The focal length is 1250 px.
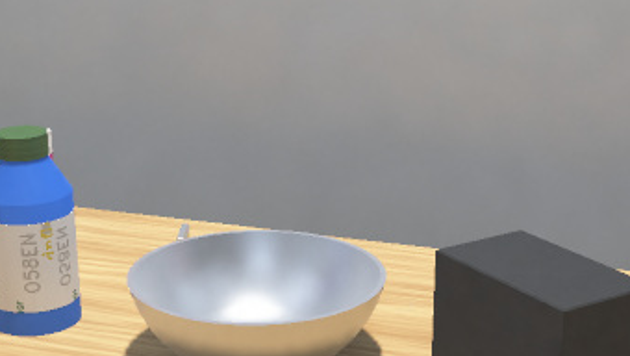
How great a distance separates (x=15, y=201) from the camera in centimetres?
68.6

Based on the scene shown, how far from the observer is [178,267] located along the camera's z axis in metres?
0.715

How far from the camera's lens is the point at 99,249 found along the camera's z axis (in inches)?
33.36

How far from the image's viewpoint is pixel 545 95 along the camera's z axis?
0.985 m

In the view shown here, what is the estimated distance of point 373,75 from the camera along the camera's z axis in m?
1.026

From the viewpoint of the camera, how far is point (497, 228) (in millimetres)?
1028

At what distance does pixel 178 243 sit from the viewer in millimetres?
717

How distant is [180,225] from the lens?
0.895 m

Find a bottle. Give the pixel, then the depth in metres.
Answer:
(28, 238), 0.691 metres
